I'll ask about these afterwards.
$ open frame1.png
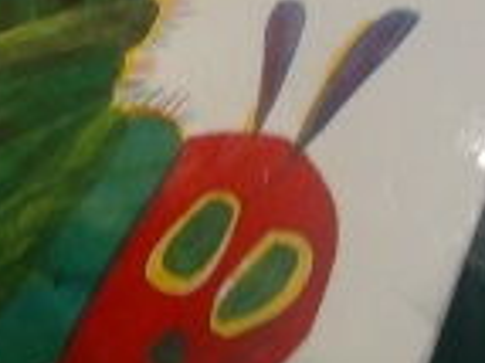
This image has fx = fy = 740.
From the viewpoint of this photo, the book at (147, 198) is 0.087 m away.
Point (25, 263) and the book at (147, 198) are 0.017 m apart.
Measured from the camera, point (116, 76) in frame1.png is 0.096 m away.
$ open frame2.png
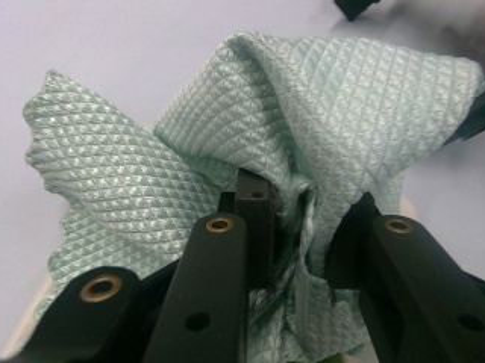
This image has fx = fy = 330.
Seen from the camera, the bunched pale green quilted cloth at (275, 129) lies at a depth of 0.086 m.
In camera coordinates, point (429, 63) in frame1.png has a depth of 0.086 m.
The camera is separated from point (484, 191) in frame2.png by 0.147 m.
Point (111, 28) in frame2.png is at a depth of 0.198 m.
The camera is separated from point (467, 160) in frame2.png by 0.155 m.
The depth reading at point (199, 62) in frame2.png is 0.185 m.
